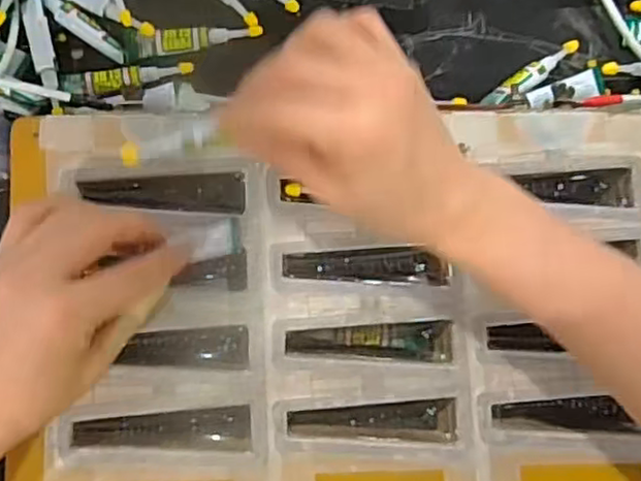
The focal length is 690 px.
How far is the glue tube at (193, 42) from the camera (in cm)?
42.0
